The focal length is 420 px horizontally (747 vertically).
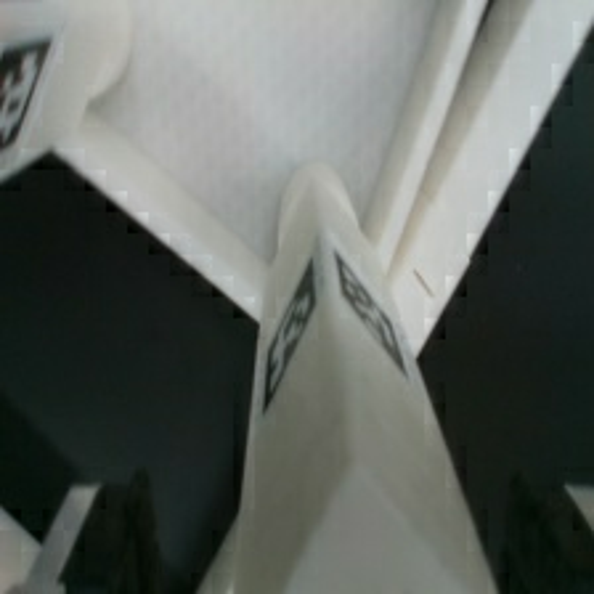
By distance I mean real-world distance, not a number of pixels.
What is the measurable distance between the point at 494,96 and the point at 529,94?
13 millimetres

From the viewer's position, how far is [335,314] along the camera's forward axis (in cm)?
8.2

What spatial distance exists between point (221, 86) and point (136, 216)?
0.154ft

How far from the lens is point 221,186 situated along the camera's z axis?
18.4cm

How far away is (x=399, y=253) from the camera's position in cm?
16.9

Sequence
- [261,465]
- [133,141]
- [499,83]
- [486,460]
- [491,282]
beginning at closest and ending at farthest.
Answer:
[261,465] → [499,83] → [133,141] → [491,282] → [486,460]

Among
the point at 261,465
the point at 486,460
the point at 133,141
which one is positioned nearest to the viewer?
the point at 261,465

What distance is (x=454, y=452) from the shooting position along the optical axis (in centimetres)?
22.0

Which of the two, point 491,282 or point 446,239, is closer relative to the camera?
point 446,239

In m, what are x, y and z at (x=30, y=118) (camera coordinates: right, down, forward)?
(-0.073, -0.026, 0.113)

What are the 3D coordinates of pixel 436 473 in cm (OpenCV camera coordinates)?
(2.4, 1.8, 7.4)

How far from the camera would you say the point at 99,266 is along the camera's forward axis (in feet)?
0.625

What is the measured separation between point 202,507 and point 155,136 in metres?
0.109

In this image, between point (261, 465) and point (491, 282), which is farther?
point (491, 282)

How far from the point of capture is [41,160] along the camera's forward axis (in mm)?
180

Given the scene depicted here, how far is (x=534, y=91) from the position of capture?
0.155 meters

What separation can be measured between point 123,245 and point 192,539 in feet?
0.312

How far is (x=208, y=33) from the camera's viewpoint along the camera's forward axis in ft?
0.561

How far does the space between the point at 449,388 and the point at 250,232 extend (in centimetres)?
10.9

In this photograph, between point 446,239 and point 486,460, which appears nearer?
point 446,239

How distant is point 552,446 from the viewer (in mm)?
223

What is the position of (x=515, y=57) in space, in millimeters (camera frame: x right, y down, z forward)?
(78, -48, 152)
